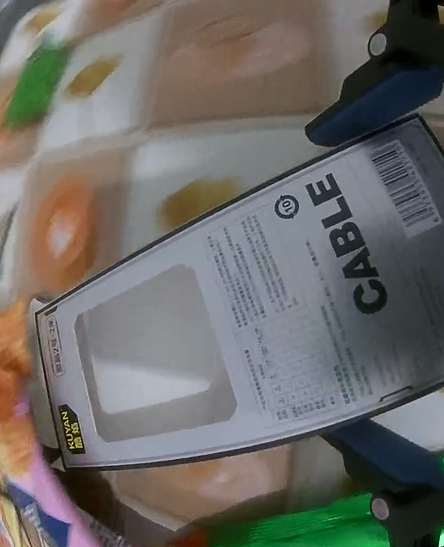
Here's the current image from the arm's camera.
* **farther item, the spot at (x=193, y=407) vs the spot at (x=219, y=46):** The spot at (x=219, y=46)
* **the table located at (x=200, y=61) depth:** 14.0 centimetres
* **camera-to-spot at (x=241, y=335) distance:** 9.6 centimetres
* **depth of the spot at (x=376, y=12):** 10.5 centimetres
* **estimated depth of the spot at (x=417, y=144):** 8.2 centimetres
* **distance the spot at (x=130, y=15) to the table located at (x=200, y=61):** 8.6 centimetres
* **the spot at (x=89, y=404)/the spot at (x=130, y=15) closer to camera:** The spot at (x=89, y=404)
